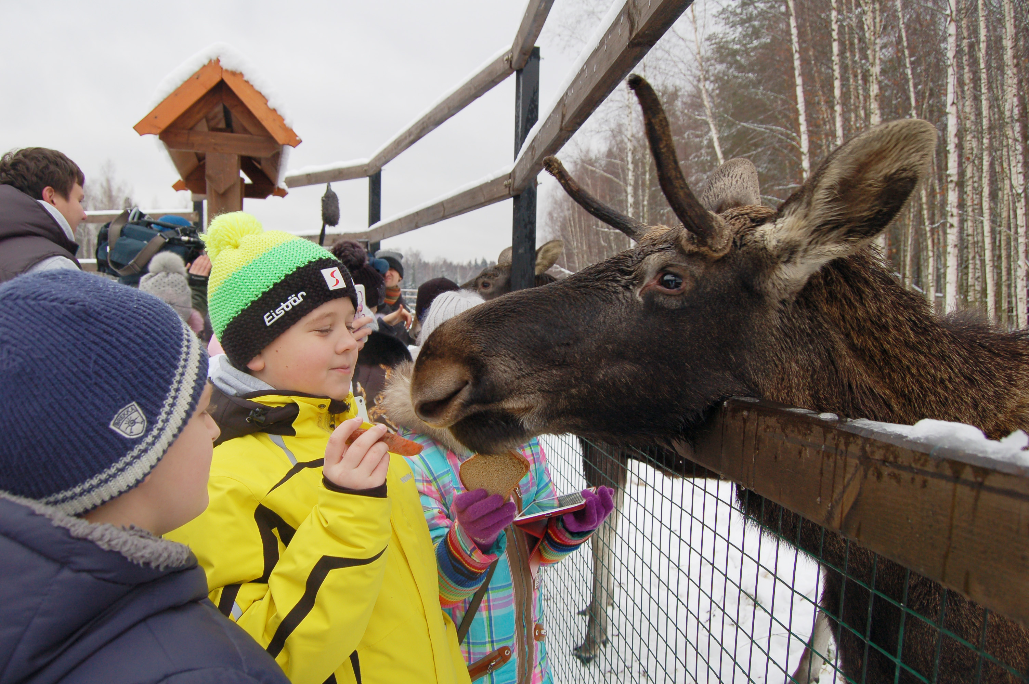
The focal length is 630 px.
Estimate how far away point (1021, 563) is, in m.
0.430
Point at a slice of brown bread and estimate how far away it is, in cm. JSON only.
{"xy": [494, 472], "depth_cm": 87.2}
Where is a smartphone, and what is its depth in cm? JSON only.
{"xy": [552, 507], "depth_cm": 113.0}
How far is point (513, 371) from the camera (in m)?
0.861
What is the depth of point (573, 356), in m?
0.873
